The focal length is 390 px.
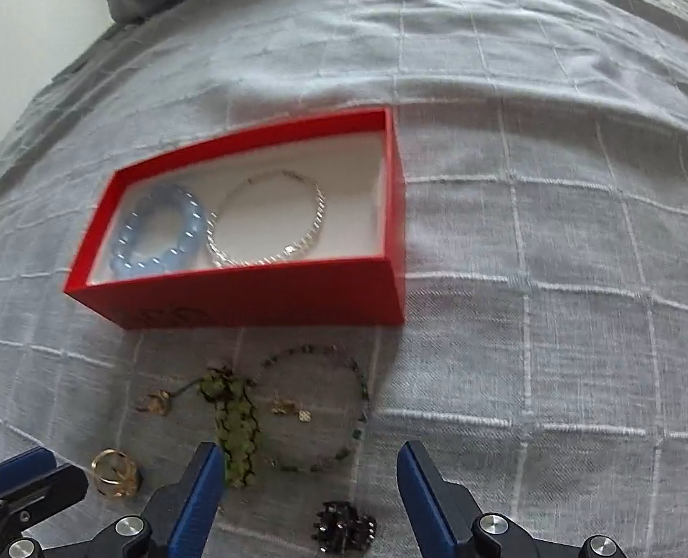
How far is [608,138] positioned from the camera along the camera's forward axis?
215 mm

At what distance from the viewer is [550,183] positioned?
0.683ft

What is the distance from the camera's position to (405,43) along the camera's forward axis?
0.319 meters

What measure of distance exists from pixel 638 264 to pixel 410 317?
0.448 feet

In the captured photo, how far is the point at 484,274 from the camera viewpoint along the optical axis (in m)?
0.188

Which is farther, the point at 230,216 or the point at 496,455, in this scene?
the point at 230,216

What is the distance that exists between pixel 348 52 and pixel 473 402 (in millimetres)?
325

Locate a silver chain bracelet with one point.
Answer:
(268, 218)

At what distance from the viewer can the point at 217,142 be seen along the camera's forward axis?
205mm

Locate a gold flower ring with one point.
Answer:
[114, 472]

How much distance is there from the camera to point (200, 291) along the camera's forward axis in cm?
16.8

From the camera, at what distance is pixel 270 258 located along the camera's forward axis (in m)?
0.176

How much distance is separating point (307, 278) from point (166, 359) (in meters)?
0.112

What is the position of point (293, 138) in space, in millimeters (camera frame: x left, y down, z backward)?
(25, -77, -201)

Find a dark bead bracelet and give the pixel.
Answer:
(328, 405)

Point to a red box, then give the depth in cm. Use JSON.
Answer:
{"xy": [260, 300], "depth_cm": 17.4}

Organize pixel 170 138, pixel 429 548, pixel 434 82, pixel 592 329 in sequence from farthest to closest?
pixel 170 138, pixel 434 82, pixel 592 329, pixel 429 548

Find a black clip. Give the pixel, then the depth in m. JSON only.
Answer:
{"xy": [345, 528], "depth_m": 0.136}

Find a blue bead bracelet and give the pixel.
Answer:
(158,235)

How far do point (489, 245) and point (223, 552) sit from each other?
20.5cm

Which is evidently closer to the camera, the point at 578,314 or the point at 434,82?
the point at 578,314

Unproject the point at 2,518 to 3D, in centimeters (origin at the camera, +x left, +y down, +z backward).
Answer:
(12.9, 8.3, -8.3)

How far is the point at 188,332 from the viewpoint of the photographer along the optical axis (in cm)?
21.0
